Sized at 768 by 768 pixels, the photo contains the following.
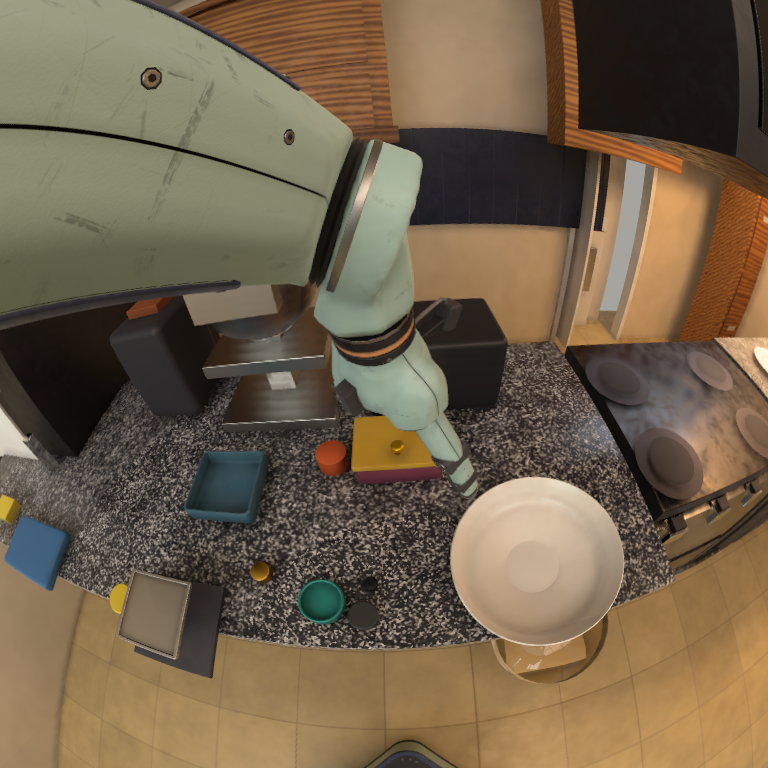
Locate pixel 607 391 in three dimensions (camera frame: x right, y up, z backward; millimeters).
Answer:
(523, -18, -667)

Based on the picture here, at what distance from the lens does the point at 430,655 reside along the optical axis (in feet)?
3.190

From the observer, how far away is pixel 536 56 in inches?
42.88

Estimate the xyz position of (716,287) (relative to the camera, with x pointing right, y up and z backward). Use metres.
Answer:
(2.465, 0.715, -1.542)

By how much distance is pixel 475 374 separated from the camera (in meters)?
0.616

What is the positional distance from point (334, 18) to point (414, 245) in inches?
54.47

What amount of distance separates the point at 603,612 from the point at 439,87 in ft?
6.967

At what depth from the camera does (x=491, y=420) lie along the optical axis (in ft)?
2.146

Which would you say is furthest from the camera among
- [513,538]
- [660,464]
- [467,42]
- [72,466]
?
[467,42]

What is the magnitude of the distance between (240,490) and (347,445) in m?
0.225

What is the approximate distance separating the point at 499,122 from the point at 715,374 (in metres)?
1.650

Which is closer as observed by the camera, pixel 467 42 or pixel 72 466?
pixel 72 466

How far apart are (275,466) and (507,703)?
3.994ft

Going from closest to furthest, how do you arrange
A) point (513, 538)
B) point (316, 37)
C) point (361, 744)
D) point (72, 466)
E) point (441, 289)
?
point (513, 538), point (72, 466), point (361, 744), point (316, 37), point (441, 289)

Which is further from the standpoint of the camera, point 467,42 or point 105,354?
point 467,42

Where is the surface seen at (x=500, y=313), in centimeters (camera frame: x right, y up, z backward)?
(82.1, 49.7, -223.9)

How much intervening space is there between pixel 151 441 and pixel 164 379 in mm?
170

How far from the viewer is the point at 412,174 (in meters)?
0.124

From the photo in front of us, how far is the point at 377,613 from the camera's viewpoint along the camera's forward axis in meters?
0.386

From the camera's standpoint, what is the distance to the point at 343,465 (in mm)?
583

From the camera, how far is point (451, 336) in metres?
0.589

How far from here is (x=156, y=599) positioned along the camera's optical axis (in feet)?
1.108

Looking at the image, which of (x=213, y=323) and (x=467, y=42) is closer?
(x=213, y=323)
